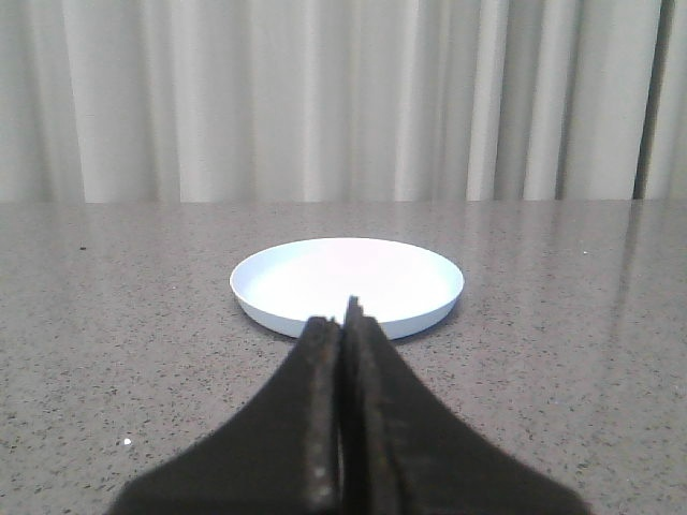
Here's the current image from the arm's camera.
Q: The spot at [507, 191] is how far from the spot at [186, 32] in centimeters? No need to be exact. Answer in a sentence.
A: The direct distance between the spot at [186, 32] and the spot at [507, 191] works out to 50 cm.
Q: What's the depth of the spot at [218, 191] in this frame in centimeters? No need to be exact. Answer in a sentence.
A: The spot at [218, 191] is at a depth of 74 cm.
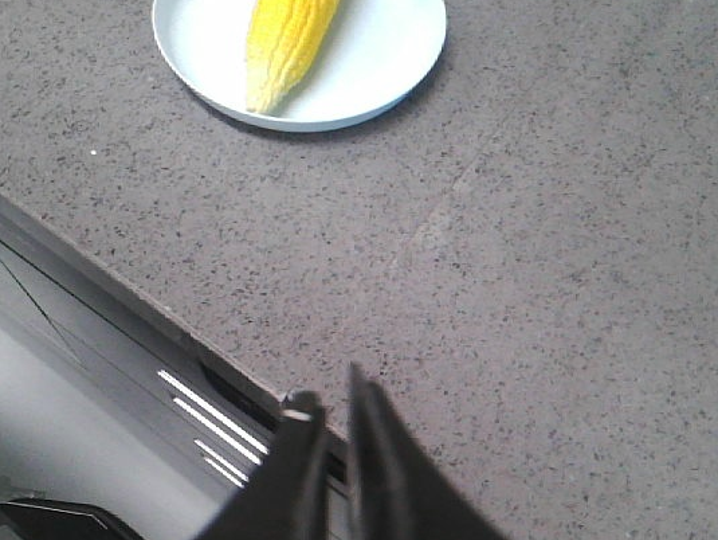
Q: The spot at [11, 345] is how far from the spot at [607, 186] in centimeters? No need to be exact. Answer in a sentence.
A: The direct distance between the spot at [607, 186] and the spot at [11, 345] works out to 110 cm.
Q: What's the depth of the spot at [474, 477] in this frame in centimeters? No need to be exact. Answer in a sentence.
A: The spot at [474, 477] is at a depth of 31 cm.
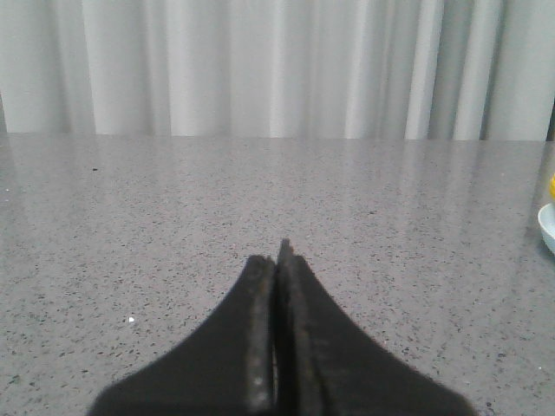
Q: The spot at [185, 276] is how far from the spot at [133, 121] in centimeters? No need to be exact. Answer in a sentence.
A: The direct distance between the spot at [133, 121] and the spot at [185, 276] works out to 51 cm.
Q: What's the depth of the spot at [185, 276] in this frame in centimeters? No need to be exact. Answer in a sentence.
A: The spot at [185, 276] is at a depth of 31 cm.
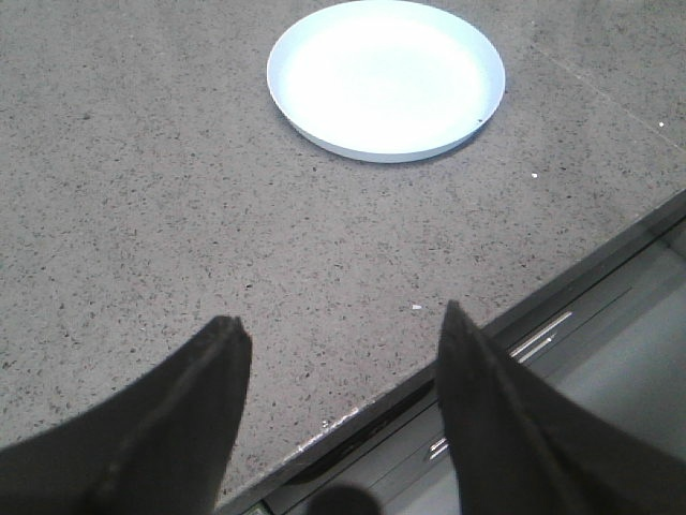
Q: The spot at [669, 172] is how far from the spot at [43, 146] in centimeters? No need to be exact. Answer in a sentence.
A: The direct distance between the spot at [43, 146] and the spot at [669, 172] works out to 45 cm.
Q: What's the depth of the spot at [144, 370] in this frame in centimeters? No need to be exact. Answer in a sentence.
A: The spot at [144, 370] is at a depth of 29 cm.
